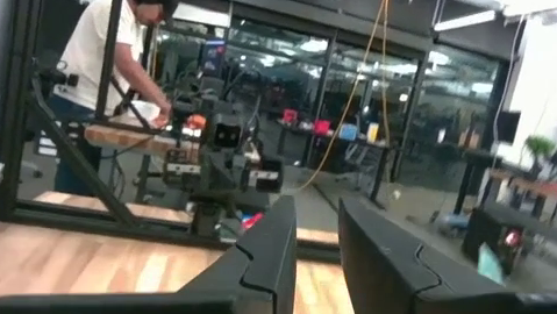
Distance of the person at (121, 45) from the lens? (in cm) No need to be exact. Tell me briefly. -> The depth of the person at (121, 45) is 180 cm.
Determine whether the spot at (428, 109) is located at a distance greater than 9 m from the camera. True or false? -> false
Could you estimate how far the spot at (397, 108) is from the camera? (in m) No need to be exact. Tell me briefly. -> The spot at (397, 108) is at a depth of 4.70 m.
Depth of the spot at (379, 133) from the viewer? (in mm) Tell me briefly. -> The spot at (379, 133) appears at a camera distance of 4678 mm.
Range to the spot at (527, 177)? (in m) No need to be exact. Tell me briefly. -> In camera coordinates, the spot at (527, 177) has a depth of 3.30 m.
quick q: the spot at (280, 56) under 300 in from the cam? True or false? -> true
